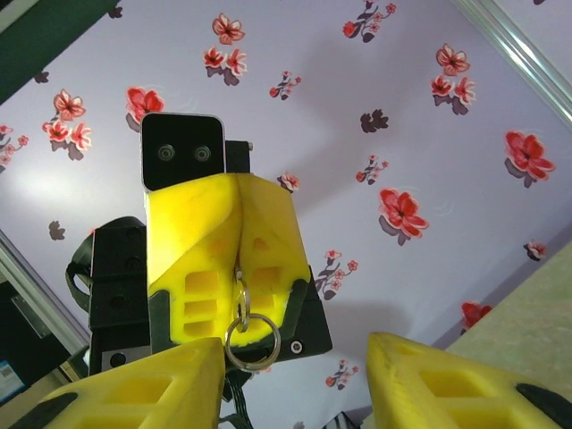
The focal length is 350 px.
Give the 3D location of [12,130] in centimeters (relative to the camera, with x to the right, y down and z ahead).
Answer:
(-57.7, -17.6, 72.1)

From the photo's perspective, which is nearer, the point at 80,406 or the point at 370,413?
the point at 80,406

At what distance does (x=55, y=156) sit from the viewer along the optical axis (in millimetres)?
717

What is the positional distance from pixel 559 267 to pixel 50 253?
953 millimetres

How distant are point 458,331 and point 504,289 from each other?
124 millimetres

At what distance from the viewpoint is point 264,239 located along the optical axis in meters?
0.098

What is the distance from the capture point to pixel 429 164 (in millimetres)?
699

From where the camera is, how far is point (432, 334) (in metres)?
0.689

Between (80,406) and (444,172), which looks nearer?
(80,406)

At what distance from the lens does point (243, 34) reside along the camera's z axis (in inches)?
28.24

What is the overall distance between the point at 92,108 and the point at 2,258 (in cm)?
35.3

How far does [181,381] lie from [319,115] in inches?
27.05

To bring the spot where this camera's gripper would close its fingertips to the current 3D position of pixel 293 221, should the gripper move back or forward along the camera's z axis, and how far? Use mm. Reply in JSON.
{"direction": "forward", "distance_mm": 22}

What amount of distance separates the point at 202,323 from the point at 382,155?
64.6 centimetres

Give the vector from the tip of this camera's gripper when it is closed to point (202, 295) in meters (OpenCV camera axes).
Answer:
(-0.028, -0.012, 0.011)

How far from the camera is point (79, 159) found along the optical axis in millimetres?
715

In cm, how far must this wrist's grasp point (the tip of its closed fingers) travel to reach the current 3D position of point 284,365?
65.7

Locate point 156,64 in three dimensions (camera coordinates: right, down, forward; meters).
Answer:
(-0.274, -0.312, 0.718)

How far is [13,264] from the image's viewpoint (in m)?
0.692

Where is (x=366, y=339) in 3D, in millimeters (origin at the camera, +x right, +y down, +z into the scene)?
(156, 247, 692)

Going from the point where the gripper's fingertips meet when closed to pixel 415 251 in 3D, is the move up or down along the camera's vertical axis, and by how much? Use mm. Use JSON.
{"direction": "down", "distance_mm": 37}

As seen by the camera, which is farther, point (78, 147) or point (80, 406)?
point (78, 147)

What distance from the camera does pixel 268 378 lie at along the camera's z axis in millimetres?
693

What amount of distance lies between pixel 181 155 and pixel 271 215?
99 millimetres

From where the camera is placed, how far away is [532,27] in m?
0.645
